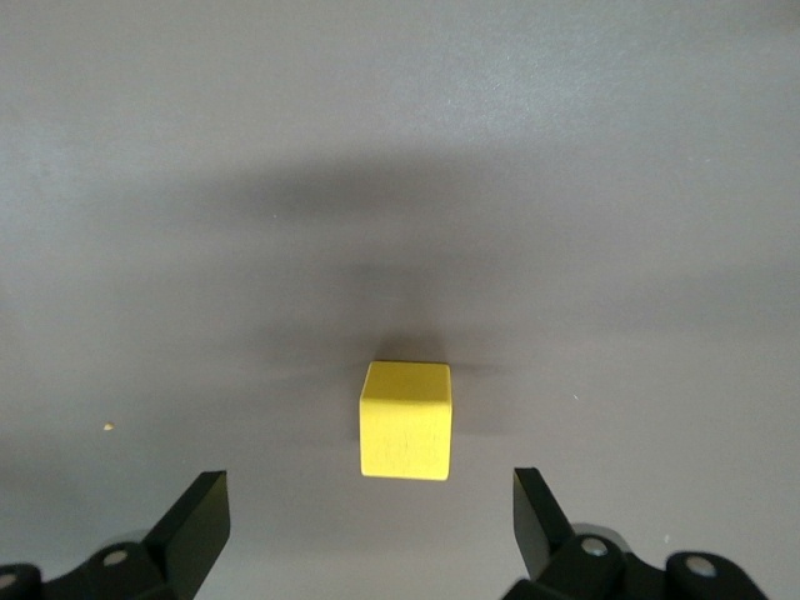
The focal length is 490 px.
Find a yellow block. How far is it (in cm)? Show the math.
Pixel: (406, 405)
Opposite edges: (405, 363), (405, 478)
Size in pixels = 478 - 363 = 115 px
Physical size ≈ 6.6 cm
Distance from the camera = focal length × physical size / size in pixels = 490 × 6.6 / 115 = 28.1 cm
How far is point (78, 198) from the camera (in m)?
0.281
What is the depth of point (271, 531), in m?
0.351
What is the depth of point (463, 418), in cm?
30.9
